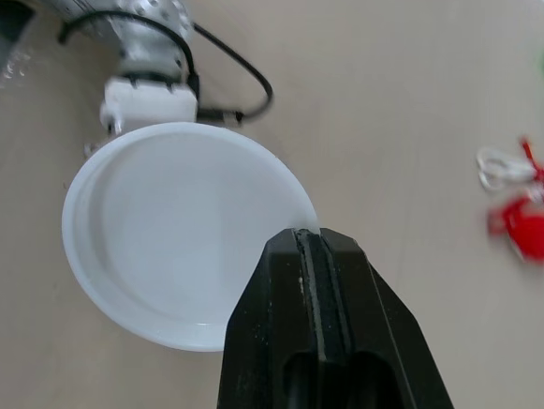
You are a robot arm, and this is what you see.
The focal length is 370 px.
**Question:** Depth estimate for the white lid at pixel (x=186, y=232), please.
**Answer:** roughly 0.109 m

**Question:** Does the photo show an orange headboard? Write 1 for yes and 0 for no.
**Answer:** 0

